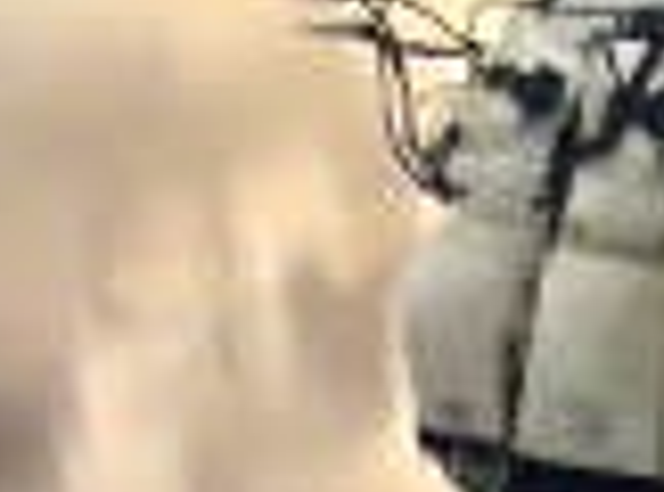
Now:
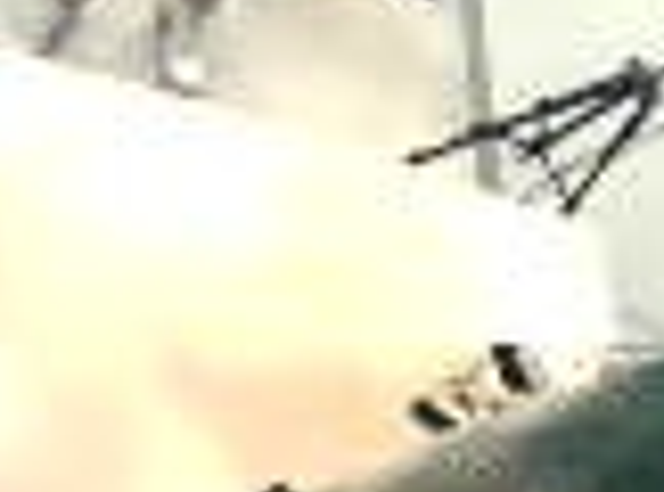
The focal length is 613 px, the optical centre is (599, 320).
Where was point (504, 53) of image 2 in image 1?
out of view
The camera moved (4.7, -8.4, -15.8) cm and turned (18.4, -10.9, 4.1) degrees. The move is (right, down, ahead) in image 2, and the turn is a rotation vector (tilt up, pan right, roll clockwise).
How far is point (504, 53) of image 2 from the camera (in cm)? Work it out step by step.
In image 1: out of view, so can't triangulate
Depth: about 180.2 cm
